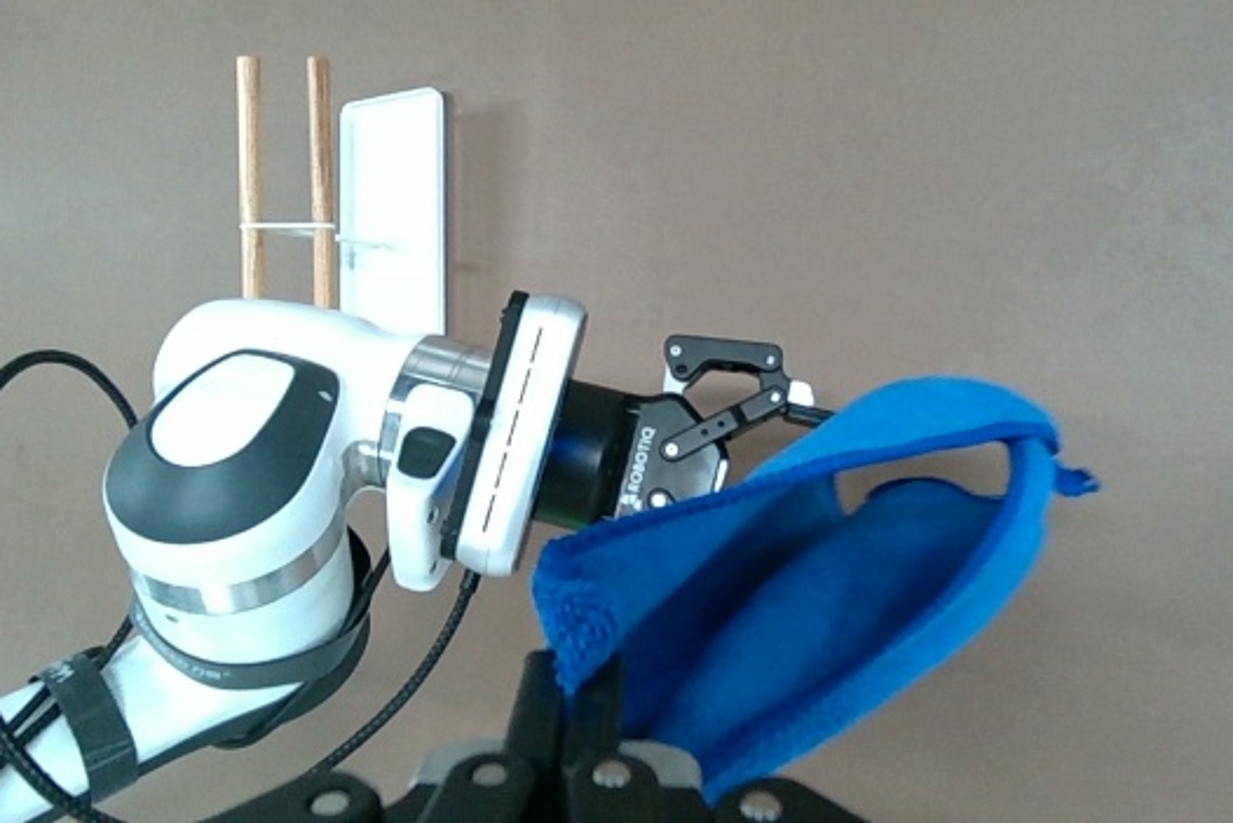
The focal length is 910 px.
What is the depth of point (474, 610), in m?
0.725
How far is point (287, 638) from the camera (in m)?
0.395
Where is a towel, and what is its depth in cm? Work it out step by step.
Position in the image: (765, 608)
Opposite edges: (770, 460), (883, 700)
Size in the image = sqrt((883 - 770)**2 + (700 - 460)**2) = 265 px
Physical size ~ 5.2 cm
Depth = focal length * physical size / size in the image = 910 * 5.2 / 265 = 17.9 cm
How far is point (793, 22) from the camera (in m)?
0.600
